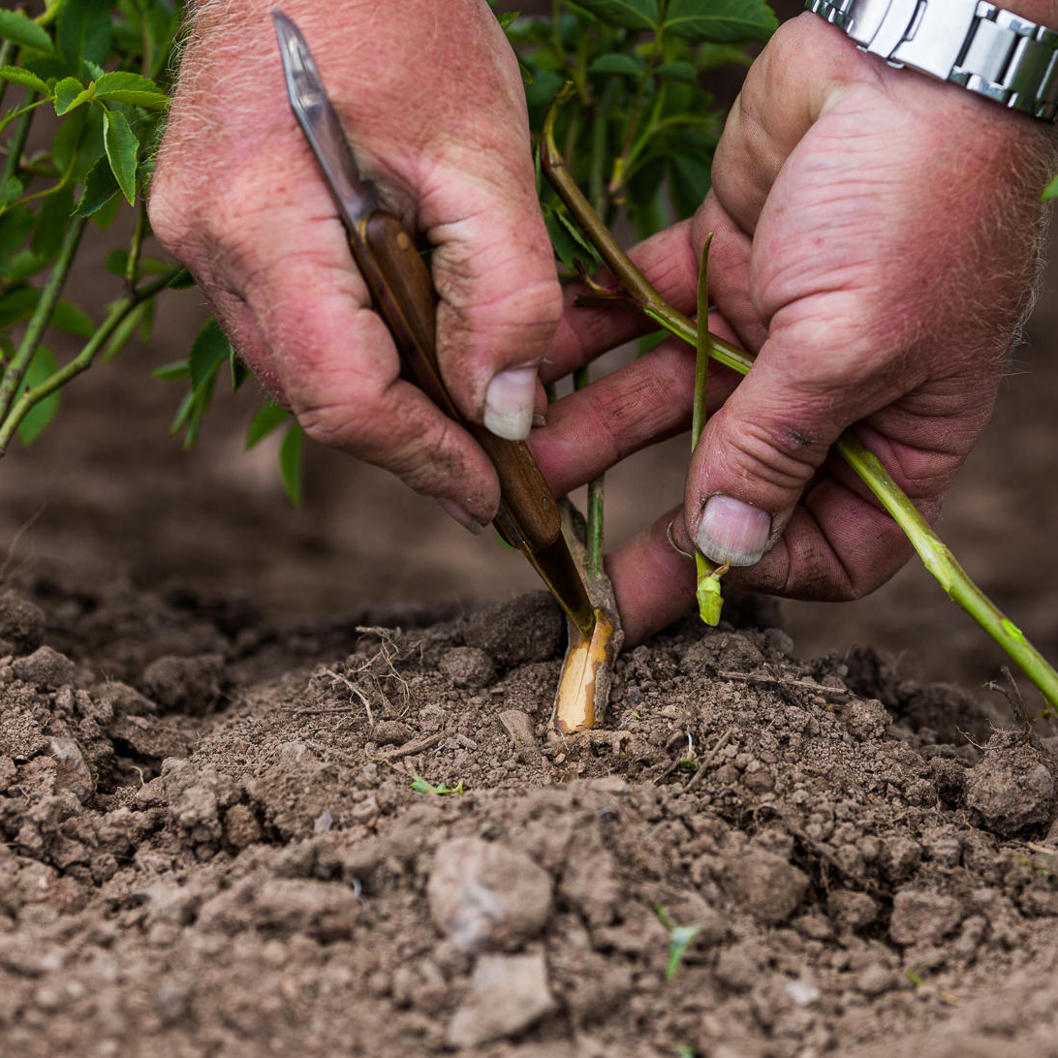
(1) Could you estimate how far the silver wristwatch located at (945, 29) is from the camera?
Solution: 19.7 in.
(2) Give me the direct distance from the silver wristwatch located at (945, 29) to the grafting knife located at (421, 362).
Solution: 5.9 in.
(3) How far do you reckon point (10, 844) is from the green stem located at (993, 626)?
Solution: 9.1 in.
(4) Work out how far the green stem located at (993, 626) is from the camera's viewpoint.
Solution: 18.8 in.
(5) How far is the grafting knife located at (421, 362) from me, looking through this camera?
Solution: 19.1 in.
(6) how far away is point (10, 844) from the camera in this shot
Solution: 18.5 in.
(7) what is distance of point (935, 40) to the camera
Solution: 19.7 in.
